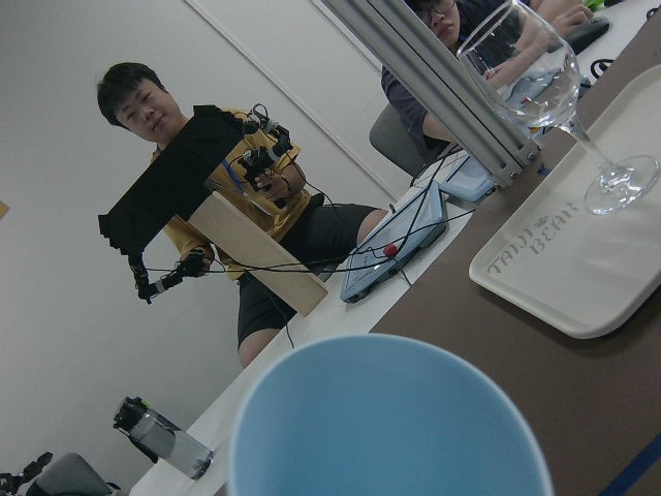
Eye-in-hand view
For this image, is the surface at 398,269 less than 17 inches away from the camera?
No.
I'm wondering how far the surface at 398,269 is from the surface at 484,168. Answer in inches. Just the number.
15.3
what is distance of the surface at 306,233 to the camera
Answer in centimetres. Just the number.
158.6
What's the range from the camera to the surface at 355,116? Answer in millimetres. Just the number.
2494
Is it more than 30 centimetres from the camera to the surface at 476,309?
Yes.
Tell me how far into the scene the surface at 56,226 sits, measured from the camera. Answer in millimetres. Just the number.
2305
